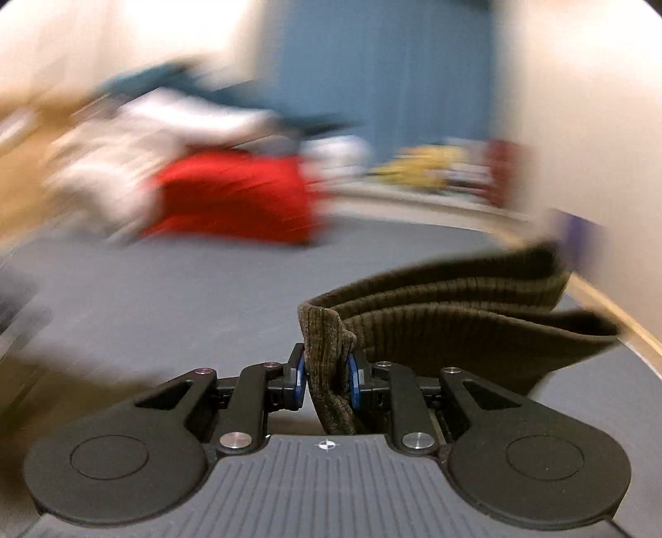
**how far away is the spot at pixel (x=573, y=374) from the camera in this shot
[cm] Return JSON.**
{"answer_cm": 41}

**Let me know the depth of the spot at pixel (x=358, y=387). [cm] Return JSON.**
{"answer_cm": 9}

**Between the spot at pixel (x=310, y=198) and the spot at pixel (x=482, y=169), how far is it? [cm] Return JSON.**
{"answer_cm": 110}

**What is the distance between the camera and the spot at pixel (x=482, y=169)? [cm] Return JSON.**
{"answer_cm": 147}

**Please identify which of the spot at pixel (x=516, y=431) and the spot at pixel (x=310, y=198) is nearest the camera. Return JSON.**
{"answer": "spot at pixel (x=516, y=431)"}

**How far off is the spot at pixel (x=253, y=337) from whoever took this picture? [cm] Return JSON.**
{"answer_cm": 51}

**Guess how far the spot at pixel (x=212, y=68) is from the lens. [cm] Return JSON.**
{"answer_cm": 121}

